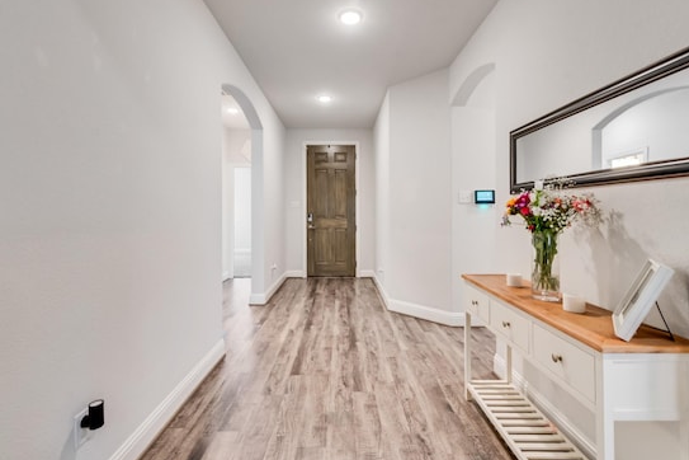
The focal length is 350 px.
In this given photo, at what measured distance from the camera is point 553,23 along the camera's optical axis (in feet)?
5.92

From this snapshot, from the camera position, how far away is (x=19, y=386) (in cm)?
106

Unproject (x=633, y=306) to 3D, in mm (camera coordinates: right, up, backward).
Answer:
(888, -233, -1087)

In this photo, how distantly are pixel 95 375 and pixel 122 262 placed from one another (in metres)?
0.44

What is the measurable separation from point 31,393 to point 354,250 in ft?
17.4

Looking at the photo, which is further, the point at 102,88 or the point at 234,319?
the point at 234,319

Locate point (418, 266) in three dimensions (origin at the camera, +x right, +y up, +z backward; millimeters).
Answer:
(814, -392, -3900)

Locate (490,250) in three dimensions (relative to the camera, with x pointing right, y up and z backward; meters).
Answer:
(1.50, -0.21, -3.62)

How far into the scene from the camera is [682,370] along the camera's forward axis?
1.06m

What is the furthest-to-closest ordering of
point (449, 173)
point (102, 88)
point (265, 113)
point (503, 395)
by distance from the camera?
point (265, 113) > point (449, 173) > point (503, 395) > point (102, 88)

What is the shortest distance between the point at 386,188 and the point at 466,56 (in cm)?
173

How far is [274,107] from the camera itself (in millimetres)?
4934

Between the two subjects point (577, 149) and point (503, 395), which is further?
point (503, 395)

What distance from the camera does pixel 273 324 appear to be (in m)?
3.71

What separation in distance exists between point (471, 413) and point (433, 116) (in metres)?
2.82

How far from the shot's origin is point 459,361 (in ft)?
9.13

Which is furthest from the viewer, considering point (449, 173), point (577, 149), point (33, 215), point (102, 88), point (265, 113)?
point (265, 113)

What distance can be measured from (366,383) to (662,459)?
5.04ft

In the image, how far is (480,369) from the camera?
105 inches

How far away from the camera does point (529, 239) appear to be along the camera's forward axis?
2.08 meters

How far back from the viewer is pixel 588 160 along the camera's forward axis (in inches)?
62.5

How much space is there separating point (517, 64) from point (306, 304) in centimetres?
346

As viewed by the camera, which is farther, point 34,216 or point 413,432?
point 413,432
